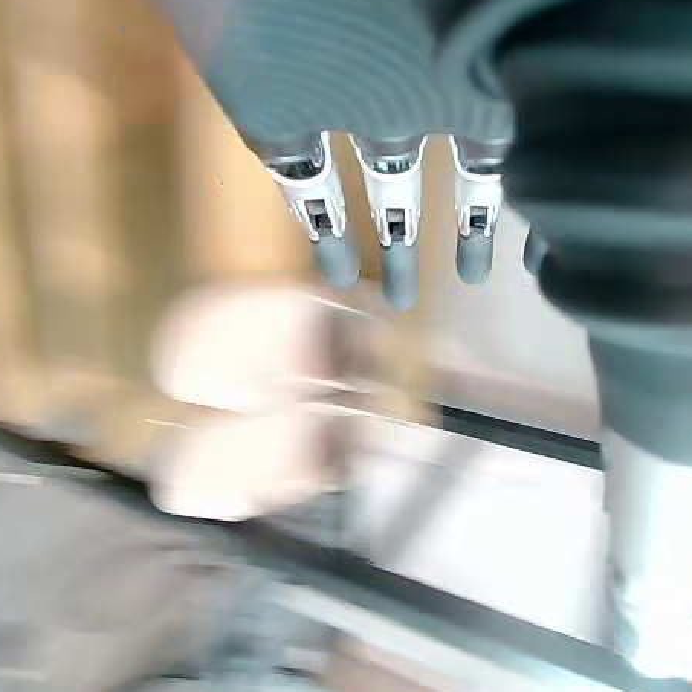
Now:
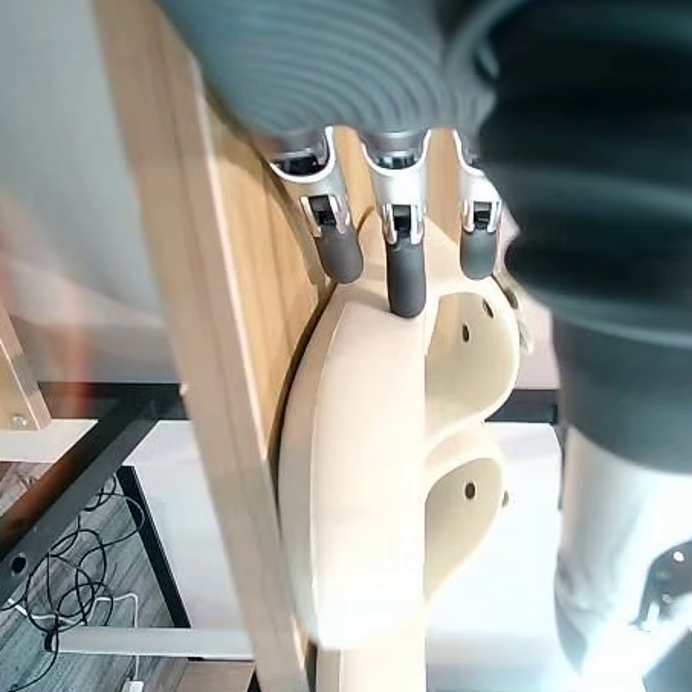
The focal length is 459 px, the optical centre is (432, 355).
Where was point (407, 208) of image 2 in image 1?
on the gripper
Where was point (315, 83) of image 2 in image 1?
on the gripper
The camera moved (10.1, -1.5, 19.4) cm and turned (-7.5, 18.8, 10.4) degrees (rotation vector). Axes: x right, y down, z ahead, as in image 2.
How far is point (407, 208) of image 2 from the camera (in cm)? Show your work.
Match in image 1: it moves with the camera, so can't triangulate
Depth: about 11.5 cm
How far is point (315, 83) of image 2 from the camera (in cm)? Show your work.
Match in image 1: it moves with the camera, so can't triangulate
Depth: about 6.1 cm
